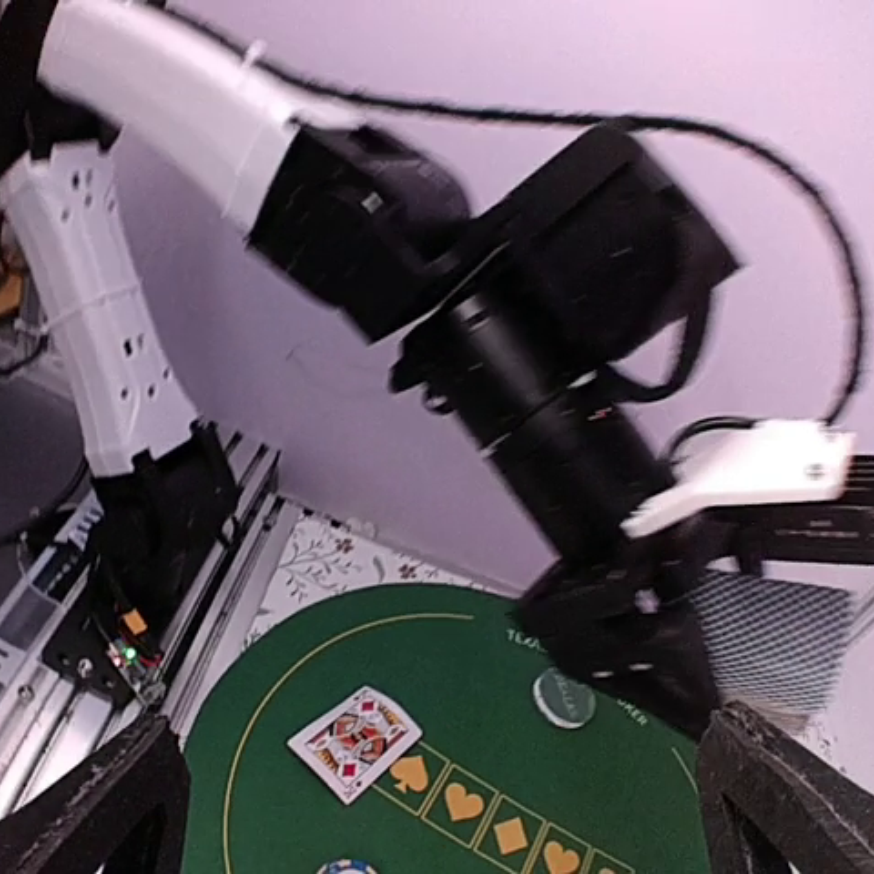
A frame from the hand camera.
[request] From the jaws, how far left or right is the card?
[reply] Left: 0.052 meters
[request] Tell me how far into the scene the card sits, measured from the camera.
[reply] 0.407 meters
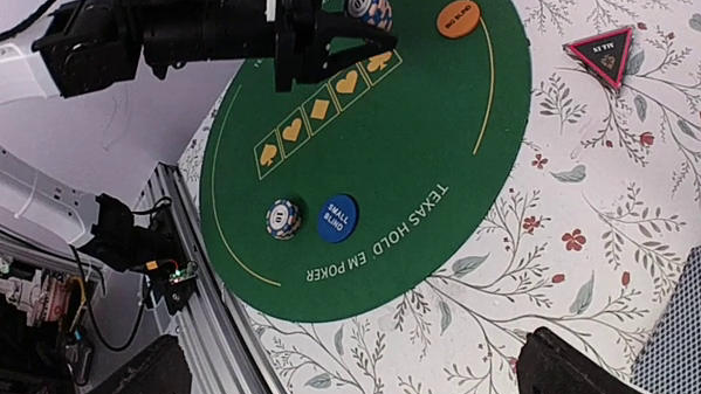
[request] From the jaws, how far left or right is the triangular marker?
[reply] Right: 0.204 meters
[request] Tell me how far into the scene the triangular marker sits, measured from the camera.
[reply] 0.270 meters
